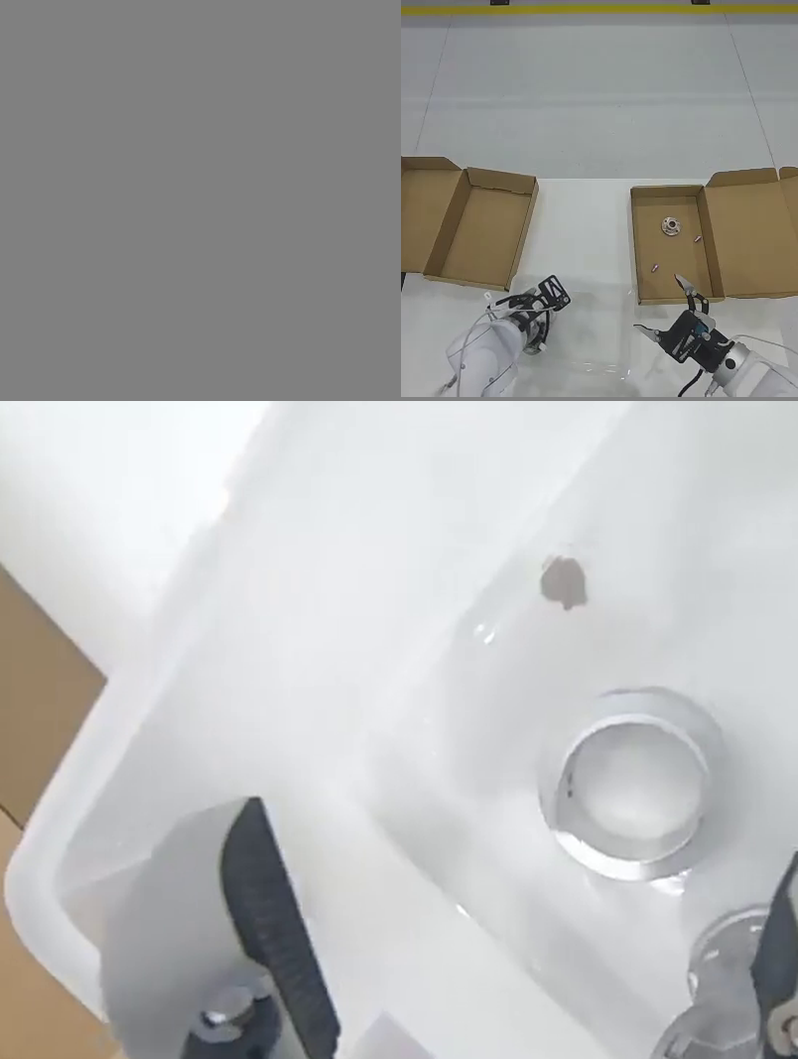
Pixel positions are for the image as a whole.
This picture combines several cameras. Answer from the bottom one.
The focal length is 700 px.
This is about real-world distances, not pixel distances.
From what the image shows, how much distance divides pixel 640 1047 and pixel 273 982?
135 millimetres

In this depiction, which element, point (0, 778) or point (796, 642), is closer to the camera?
point (796, 642)

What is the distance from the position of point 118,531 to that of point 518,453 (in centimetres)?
11.6

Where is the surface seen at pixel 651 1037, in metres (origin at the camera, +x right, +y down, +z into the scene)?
(0.071, 0.086, 0.179)

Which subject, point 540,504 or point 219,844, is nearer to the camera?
point 219,844

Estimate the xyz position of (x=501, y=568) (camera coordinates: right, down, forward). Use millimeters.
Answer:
(25, -39, 175)

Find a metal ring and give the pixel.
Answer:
[634, 791]

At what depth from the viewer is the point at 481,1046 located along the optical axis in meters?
0.202

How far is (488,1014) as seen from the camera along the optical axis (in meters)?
0.199

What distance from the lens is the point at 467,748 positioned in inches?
7.30

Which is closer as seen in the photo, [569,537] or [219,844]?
[219,844]

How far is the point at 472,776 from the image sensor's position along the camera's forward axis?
0.186 meters

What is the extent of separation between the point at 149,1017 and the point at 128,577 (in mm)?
157

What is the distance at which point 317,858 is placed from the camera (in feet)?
0.679

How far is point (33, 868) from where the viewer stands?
0.417ft

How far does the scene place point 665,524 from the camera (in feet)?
0.523

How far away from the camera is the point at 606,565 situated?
0.165 metres

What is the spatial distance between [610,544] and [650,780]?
0.184 ft
